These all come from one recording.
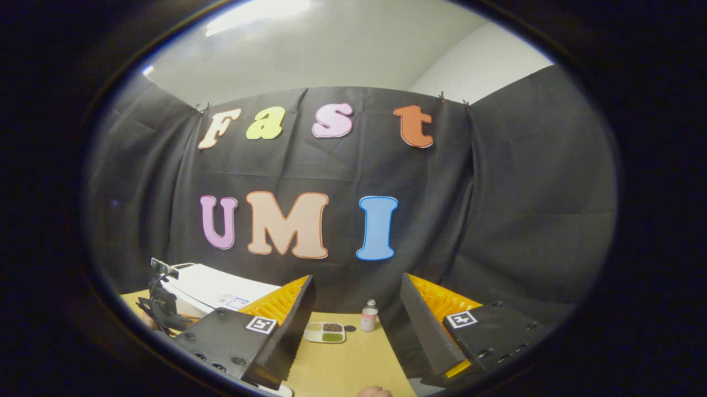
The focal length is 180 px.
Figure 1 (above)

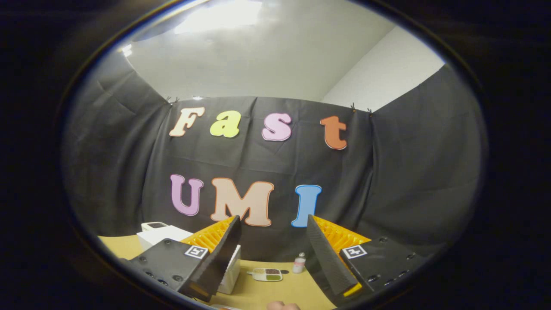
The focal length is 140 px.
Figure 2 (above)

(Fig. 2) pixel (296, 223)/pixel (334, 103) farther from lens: pixel (334, 103)
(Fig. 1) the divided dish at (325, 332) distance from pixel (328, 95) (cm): 128.6
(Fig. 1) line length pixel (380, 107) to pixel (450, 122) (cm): 38.5
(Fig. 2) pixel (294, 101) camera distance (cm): 96.6
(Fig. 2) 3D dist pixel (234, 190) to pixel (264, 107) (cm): 68.1
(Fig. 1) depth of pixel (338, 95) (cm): 78.3
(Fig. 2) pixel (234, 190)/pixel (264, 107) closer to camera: pixel (234, 190)
